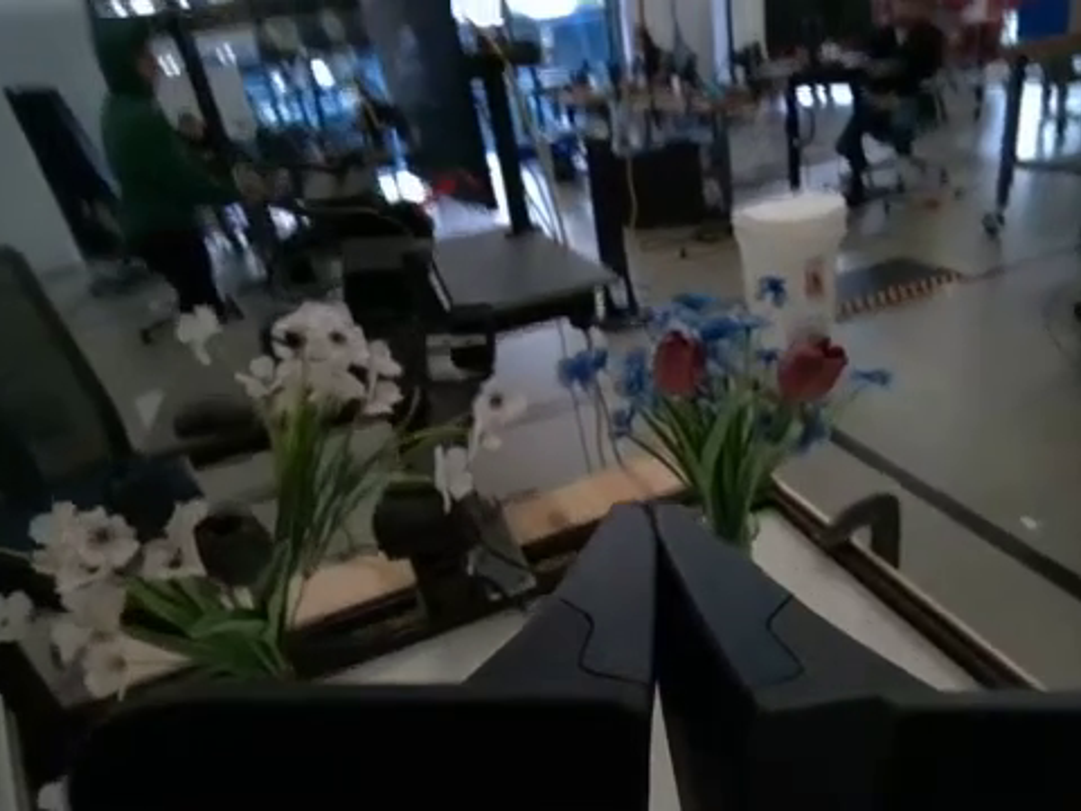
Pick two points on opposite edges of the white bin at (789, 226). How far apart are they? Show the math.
Actual span ≈ 39.9 cm
Edges: (743, 275), (837, 260)
Apparent span = √((837 − 743)² + (275 − 260)²) = 95 px
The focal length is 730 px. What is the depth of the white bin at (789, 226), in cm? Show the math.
Depth = focal length × actual span ÷ apparent span = 730 × 39.9 ÷ 95 = 306.6 cm
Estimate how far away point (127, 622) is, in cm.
42.4
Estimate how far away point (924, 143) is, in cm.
521.9
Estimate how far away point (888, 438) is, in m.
2.540
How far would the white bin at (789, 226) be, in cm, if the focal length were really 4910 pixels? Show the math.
Depth = focal length × actual span ÷ apparent span = 4910 × 39.9 ÷ 95 = 2062.2 cm
